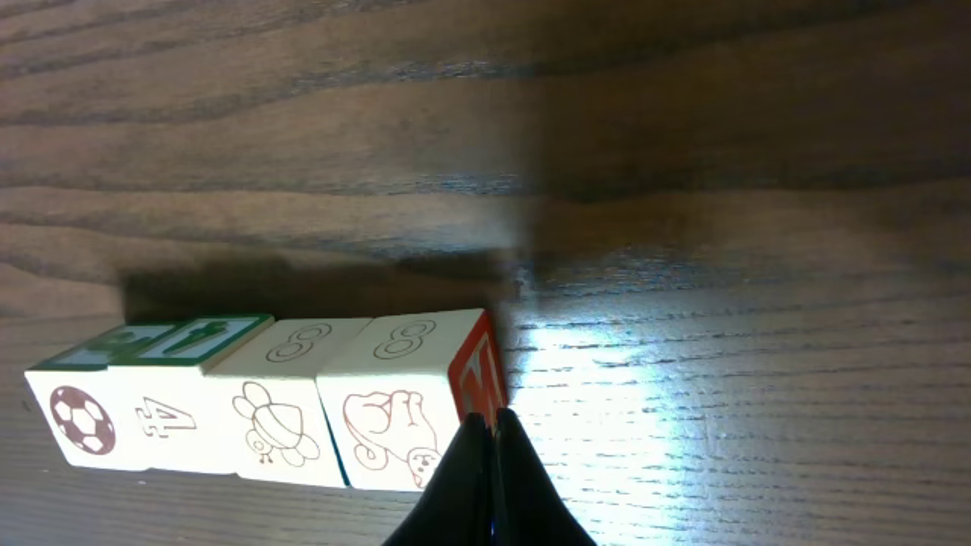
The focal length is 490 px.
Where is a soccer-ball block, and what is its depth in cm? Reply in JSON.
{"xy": [82, 419], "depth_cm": 12.7}
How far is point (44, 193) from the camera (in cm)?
14.5
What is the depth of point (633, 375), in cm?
11.6
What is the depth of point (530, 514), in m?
0.060
